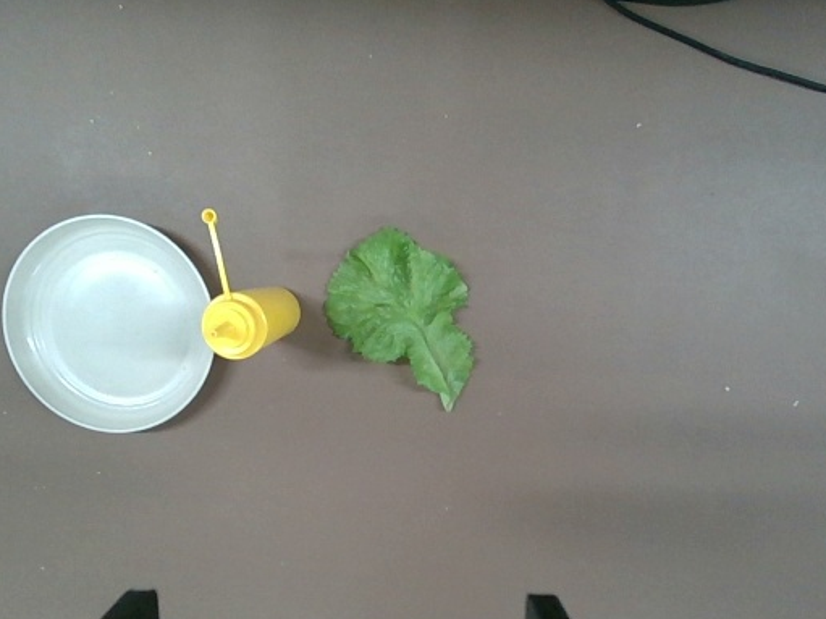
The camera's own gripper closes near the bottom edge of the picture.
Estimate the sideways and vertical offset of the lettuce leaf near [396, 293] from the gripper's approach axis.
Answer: right: 0.9 inches, up: 3.6 inches
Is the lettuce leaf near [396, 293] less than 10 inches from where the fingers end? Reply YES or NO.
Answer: NO
